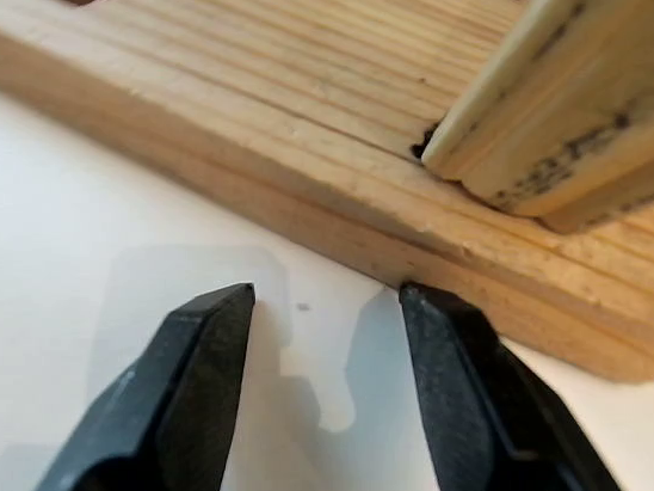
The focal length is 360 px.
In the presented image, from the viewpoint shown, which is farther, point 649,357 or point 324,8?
point 324,8

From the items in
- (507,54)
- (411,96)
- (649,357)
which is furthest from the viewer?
(411,96)

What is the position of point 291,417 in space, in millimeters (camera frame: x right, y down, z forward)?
(-9, 44, 91)

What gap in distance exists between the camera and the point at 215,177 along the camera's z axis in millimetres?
110

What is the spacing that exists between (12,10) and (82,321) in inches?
3.74

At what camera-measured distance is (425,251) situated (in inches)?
3.63

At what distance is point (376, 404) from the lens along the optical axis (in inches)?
3.67

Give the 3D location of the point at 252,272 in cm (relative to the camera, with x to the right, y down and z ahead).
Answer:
(-2.2, 0.8, 10.7)

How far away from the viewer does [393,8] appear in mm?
143

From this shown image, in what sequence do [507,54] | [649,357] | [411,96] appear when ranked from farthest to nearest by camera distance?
[411,96]
[649,357]
[507,54]

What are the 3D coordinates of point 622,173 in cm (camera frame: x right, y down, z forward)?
(5.7, -1.4, 6.9)

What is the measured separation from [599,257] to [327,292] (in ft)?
0.231

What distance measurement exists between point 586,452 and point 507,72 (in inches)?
2.54

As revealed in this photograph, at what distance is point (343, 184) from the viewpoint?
0.094 meters

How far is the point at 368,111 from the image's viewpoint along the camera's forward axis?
0.111 meters

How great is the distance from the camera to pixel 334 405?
3.65 inches

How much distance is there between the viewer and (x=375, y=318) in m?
0.104

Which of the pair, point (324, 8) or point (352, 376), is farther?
point (324, 8)

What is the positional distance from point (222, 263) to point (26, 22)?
8.9 centimetres

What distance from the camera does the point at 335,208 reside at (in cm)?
9.8

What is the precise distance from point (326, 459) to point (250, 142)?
8.3 centimetres

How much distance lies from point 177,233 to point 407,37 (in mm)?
105

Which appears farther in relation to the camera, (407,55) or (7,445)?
(407,55)
